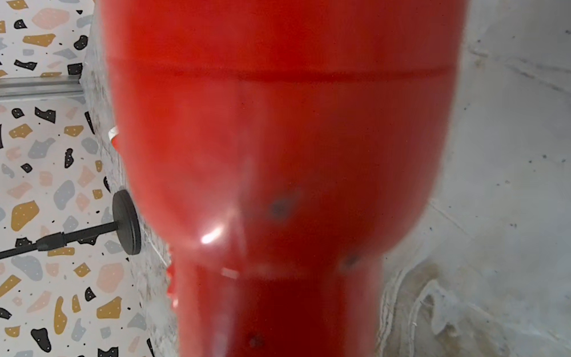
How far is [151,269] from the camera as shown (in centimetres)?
65.3

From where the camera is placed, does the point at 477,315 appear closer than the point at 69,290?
Yes

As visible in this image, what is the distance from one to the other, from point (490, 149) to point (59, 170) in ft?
2.863

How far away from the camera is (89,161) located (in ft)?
2.818

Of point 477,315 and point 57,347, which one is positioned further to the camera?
point 57,347

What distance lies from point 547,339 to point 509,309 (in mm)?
17

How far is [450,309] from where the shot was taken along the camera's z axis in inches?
8.06

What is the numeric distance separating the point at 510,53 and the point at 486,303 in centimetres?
10.8

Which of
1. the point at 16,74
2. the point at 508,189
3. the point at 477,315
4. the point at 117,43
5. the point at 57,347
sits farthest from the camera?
the point at 16,74

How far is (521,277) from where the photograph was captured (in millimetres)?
174

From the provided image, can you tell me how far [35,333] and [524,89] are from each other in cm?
87.3

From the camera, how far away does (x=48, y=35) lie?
28.34 inches

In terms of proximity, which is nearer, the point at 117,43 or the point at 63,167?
the point at 117,43

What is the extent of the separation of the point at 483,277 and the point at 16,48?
2.788ft

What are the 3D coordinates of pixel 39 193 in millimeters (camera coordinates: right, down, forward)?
(-518, 31, 791)

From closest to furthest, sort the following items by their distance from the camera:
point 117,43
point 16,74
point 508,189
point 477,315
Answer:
point 117,43
point 508,189
point 477,315
point 16,74

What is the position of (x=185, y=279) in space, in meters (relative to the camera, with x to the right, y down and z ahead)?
(-0.017, 0.016, 0.064)

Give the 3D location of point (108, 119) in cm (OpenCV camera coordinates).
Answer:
(-33.2, -10.1, 71.0)

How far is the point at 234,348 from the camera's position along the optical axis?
0.062 meters

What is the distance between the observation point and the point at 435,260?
207mm

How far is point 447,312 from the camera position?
20.7 cm

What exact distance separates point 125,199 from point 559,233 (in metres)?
0.652

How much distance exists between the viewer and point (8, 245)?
2.425 feet
